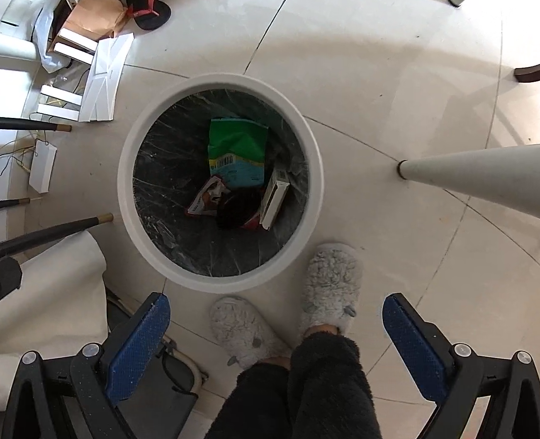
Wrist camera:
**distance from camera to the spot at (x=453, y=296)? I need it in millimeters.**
It's about 511 millimeters away.

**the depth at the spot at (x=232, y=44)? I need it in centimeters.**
Maybe 44.6 centimeters.

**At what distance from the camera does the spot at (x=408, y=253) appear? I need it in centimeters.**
Depth: 50.5 centimeters.

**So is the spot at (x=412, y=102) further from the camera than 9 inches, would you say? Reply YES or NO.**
YES

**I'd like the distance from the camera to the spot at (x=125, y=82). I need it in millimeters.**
480 millimeters or so.

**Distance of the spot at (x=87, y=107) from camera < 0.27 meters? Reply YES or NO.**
NO

